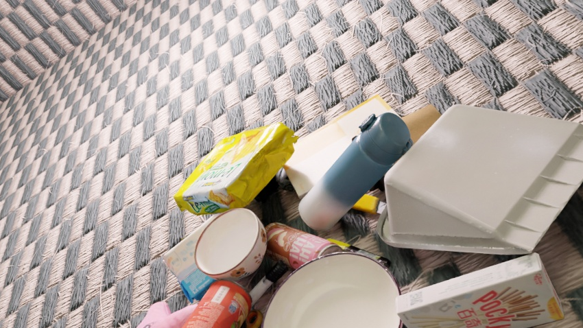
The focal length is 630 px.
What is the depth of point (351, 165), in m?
0.84
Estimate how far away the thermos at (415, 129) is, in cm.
93.3
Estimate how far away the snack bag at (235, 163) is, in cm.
106.8
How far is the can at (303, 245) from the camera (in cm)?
92.2
